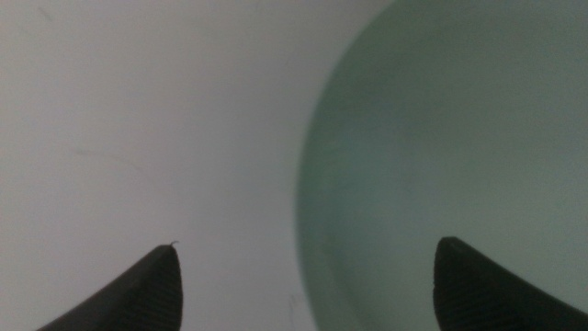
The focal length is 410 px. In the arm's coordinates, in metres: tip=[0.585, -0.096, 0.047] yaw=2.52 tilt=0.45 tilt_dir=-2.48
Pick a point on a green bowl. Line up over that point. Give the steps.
Green bowl: at (451, 138)
Spot straight below the gripper: (295, 249)
Offset right in the picture: about 0.062 m
Offset up in the picture: about 0.040 m
Picture right, in the arm's axes = (cos(yaw), sin(yaw)) = (cos(2.52), sin(2.52)) = (-0.813, 0.582)
Picture up, in the arm's axes = (-sin(yaw), cos(yaw)) = (-0.582, -0.813)
Move = offset right * picture right + offset up * picture up = 0.062 * (-0.813, 0.582) + 0.040 * (-0.582, -0.813) = (-0.074, 0.004) m
Goal = tip + move = (0.585, -0.096) + (-0.074, 0.004) = (0.511, -0.092) m
Length of the move = sqrt((-0.074)^2 + 0.004^2) = 0.074 m
Lined up to begin with (within 0.02 m)? 0.074 >= 0.02, so no
